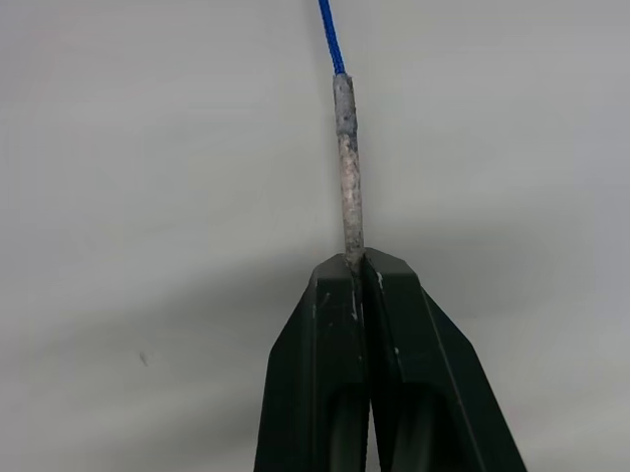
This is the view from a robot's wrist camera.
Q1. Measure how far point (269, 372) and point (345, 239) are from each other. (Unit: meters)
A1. about 0.046 m

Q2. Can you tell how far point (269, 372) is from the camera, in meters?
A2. about 0.063 m

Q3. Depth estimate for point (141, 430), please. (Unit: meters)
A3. about 0.103 m

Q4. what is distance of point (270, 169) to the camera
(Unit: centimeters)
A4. about 10.5 cm

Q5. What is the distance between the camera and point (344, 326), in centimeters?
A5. about 6.5 cm

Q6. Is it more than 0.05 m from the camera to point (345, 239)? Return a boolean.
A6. true

